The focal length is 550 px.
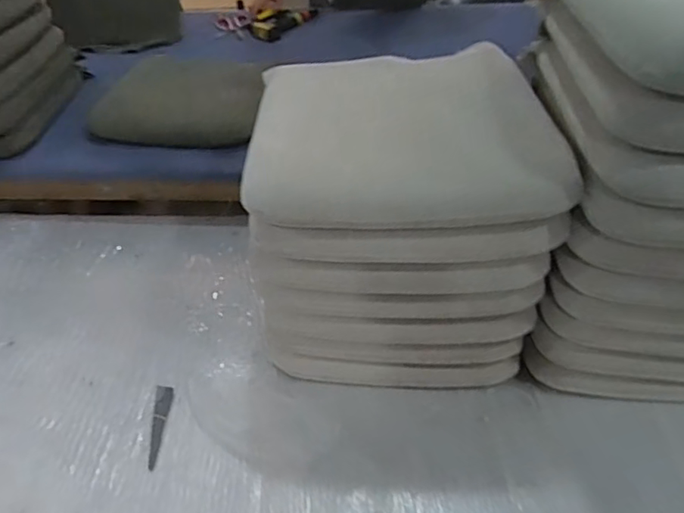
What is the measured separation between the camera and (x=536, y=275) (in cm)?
84.6

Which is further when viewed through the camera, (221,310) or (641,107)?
(221,310)

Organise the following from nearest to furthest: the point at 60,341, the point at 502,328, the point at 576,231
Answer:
the point at 576,231 < the point at 502,328 < the point at 60,341

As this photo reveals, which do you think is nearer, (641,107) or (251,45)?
(641,107)

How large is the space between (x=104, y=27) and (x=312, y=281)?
4.617 ft

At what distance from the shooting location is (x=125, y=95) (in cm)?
138.8

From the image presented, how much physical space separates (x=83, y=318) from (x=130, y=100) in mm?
594

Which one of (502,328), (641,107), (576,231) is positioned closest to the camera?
(641,107)

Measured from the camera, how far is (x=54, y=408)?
0.96 meters

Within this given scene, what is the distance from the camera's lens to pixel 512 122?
788mm

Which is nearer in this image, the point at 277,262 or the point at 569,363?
the point at 277,262

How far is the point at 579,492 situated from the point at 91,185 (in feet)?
4.13

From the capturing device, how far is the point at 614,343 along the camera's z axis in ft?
3.06

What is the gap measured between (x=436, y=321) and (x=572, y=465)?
0.31 m

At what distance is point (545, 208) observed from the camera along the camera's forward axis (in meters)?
0.71

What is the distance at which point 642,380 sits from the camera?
3.245 ft

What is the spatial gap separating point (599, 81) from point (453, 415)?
0.55 metres

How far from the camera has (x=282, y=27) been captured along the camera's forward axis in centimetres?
178.0

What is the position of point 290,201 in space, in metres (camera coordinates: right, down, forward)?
(-0.068, -0.072, 0.724)

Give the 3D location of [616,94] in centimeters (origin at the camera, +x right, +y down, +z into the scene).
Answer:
(32.3, -19.2, 68.0)

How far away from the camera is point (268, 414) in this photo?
0.95 meters

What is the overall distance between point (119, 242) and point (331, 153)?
778 mm

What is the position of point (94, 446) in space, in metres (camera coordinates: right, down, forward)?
(-0.422, 0.324, 0.912)
